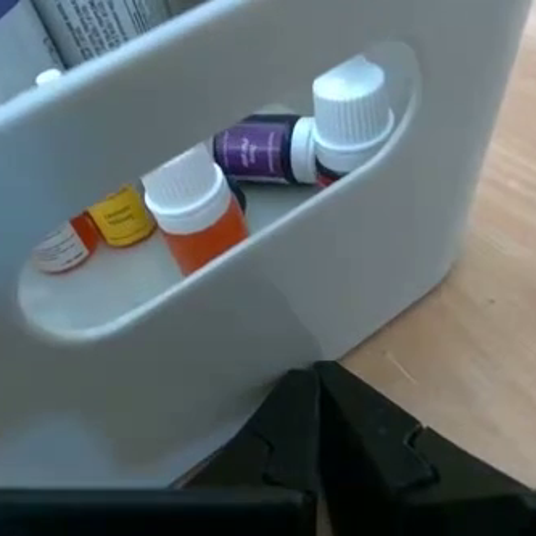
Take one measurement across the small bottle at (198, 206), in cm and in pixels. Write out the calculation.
Actual size ~ 1.7 cm
Endpoints: (160, 226), (228, 191)
Apparent size = sqrt((228 - 160)**2 + (226 - 191)**2) = 76 px
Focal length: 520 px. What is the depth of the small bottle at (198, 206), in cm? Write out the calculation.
Depth = focal length * actual size / apparent size = 520 * 1.7 / 76 = 11.6 cm
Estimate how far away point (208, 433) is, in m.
0.107
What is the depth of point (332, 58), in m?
0.064
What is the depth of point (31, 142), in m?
0.051
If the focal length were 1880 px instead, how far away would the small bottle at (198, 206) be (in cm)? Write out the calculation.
Depth = focal length * actual size / apparent size = 1880 * 1.7 / 76 = 42.1 cm
